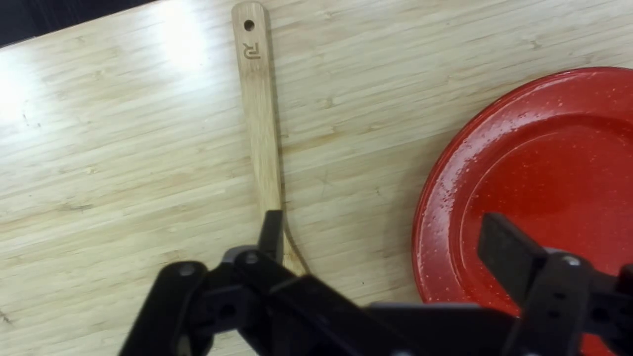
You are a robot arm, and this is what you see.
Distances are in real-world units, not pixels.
> Between the spot at pixel (567, 233) and the spot at pixel (233, 63), how far is it? Reply in plain English.
The distance from the spot at pixel (233, 63) to the spot at pixel (567, 233) is 306 millimetres.
> If you stretched a string from the spot at pixel (155, 22) straight to the spot at pixel (461, 285), how long would it be? Reply in plain English.
The direct distance between the spot at pixel (155, 22) and the spot at pixel (461, 285) works out to 320 millimetres.
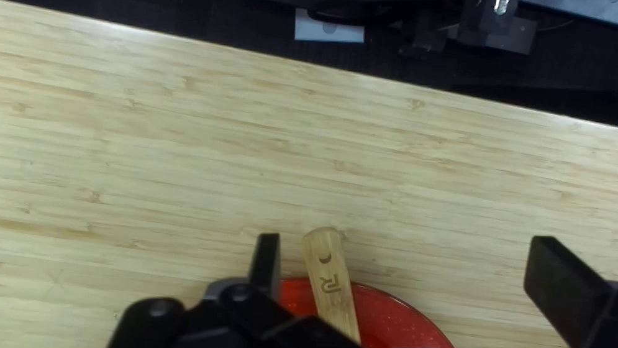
> Between the spot at pixel (4, 131) and the spot at pixel (100, 317), how far is it? Reply in plain English.
The distance from the spot at pixel (100, 317) to the spot at pixel (4, 131) is 132 millimetres.
> If you stretched a string from the spot at pixel (499, 22) straight to the spot at pixel (123, 233), how long would it be? Reply in plain English.
The direct distance between the spot at pixel (499, 22) and the spot at pixel (123, 233) works out to 251 millimetres.
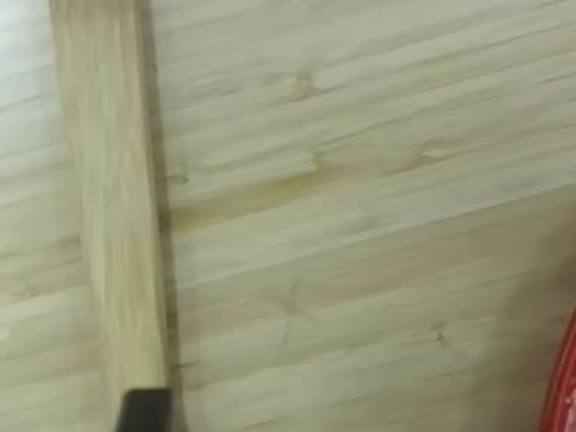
> Between the spot at pixel (417, 334) and the spot at pixel (397, 277), how far is it? Reply in plain English.
The distance from the spot at pixel (397, 277) to the spot at pixel (417, 334) is 18 millimetres.
> If you stretched a string from the spot at pixel (76, 118) straight to the spot at pixel (234, 229), how long would it be? Reply in plain English.
The direct distance between the spot at pixel (76, 118) and the spot at pixel (234, 229) works out to 54 millimetres.
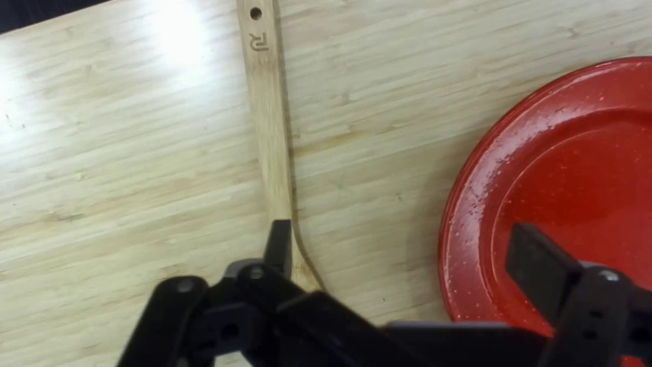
> Between the spot at pixel (293, 271) and the spot at pixel (315, 273), how far is it? Reply in plain English.
The distance from the spot at pixel (315, 273) to the spot at pixel (293, 271) is 18 millimetres.
> If you stretched a string from the spot at pixel (25, 204) straight to the spot at pixel (648, 161), how long would it be? Reply in plain English.
The direct distance between the spot at pixel (25, 204) and the spot at pixel (648, 161) works out to 454 millimetres.
